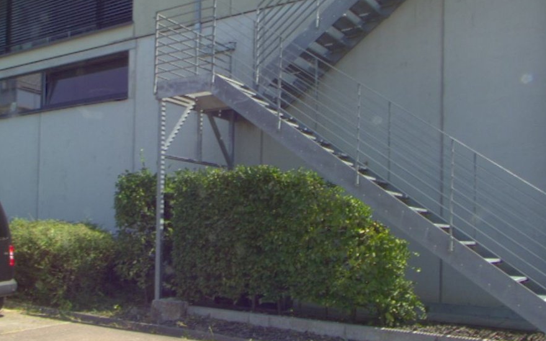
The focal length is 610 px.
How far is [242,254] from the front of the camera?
7.97 meters

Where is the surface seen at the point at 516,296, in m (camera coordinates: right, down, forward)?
(2.38, 1.22, 6.63)

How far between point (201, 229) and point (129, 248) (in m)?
1.55

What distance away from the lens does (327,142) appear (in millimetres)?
8556

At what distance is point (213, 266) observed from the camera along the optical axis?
823cm

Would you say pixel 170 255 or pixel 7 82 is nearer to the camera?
pixel 170 255

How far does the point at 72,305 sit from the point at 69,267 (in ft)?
2.50

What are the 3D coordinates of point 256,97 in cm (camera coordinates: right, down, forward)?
(-26, -103, 909)

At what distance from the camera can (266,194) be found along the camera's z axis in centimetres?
788

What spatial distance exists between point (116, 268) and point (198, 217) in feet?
8.93

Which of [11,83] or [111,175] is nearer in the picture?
[111,175]

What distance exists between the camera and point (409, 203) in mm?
8179

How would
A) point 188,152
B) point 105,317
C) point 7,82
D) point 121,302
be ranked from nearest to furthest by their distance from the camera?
point 105,317, point 121,302, point 188,152, point 7,82

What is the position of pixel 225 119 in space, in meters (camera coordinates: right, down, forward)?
(-0.83, -0.84, 10.69)

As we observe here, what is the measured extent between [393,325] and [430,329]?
0.46 meters

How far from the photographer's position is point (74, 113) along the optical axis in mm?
12901

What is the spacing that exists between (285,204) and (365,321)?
5.75ft

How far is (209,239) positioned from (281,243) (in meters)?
1.08

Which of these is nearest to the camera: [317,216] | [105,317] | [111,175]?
[317,216]

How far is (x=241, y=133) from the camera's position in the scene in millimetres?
10878

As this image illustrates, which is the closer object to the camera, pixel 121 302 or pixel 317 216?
pixel 317 216

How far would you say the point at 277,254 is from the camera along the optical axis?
7.77 m

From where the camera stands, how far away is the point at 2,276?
27.6ft
